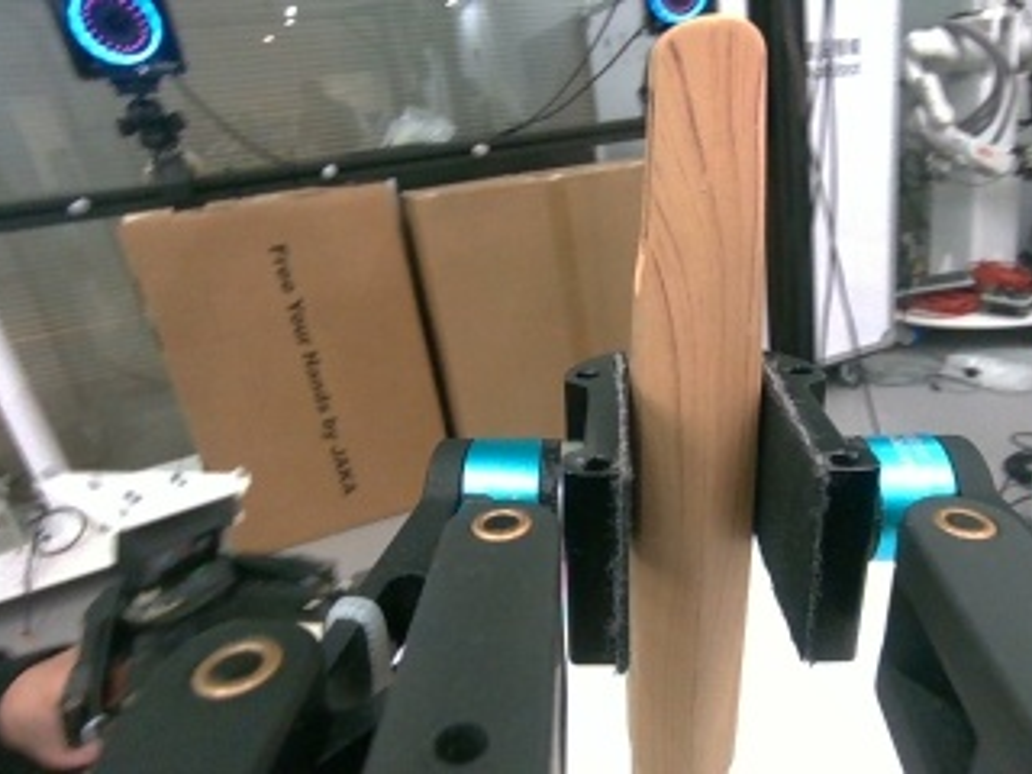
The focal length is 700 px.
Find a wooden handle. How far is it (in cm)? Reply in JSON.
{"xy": [698, 269], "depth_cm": 9.5}
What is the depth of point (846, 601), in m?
0.08
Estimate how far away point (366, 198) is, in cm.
183.5
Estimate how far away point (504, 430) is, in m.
2.04
